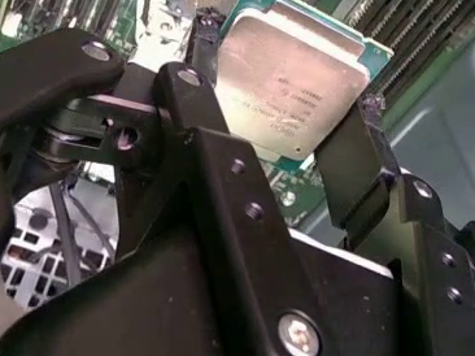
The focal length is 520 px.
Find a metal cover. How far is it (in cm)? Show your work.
Position in the image: (287, 83)
Edges: (224, 38), (337, 124)
Apparent size = sqrt((337 - 224)^2 + (124 - 38)^2) = 142 px
Actual size ≈ 4.3 cm
Distance = focal length * actual size / apparent size = 520 * 4.3 / 142 = 15.7 cm
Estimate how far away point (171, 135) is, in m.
0.10
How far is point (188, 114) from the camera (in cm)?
10.0
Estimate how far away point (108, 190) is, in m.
0.27
